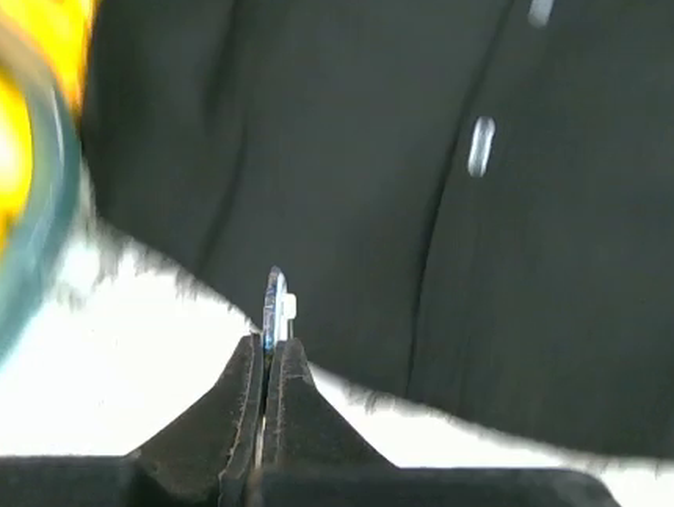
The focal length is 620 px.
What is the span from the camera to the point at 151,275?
0.328m

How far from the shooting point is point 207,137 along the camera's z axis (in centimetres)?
30.0

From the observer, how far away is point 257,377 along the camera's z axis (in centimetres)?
11.3

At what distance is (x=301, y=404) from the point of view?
0.326 feet

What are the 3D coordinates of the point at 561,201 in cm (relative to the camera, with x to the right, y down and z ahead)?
(11.9, -2.7, 33.4)

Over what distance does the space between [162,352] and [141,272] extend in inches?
1.77

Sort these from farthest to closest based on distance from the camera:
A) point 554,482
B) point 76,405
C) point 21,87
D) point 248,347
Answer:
point 76,405 > point 21,87 > point 248,347 > point 554,482

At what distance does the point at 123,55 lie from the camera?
0.270 meters

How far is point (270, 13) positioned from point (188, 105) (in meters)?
0.073

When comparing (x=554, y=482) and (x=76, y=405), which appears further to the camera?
(x=76, y=405)

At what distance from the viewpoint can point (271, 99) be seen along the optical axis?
32.7 cm

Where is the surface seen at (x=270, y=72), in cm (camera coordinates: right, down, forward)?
(-3.6, -9.5, 32.6)

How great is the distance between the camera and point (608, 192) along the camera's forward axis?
33.4 cm

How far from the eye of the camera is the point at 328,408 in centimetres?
9.8

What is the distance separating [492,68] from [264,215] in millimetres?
145

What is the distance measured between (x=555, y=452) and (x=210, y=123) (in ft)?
0.809

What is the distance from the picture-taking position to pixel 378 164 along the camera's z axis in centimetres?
33.3

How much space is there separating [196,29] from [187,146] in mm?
54

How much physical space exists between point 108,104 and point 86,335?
12.8 cm

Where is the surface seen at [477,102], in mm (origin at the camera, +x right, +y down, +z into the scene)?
(74, -80, 334)

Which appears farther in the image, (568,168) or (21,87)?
(568,168)

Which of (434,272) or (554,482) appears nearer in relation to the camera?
(554,482)

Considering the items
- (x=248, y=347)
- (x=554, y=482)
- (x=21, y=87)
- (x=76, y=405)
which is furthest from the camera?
(x=76, y=405)
